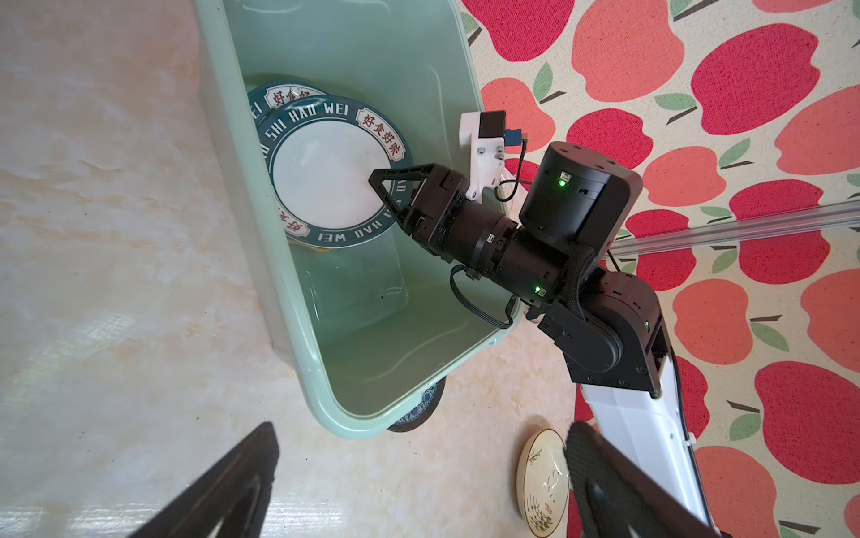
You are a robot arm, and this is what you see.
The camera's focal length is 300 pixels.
finger-to-plastic bin at (279,298) gap - 12.1 cm.
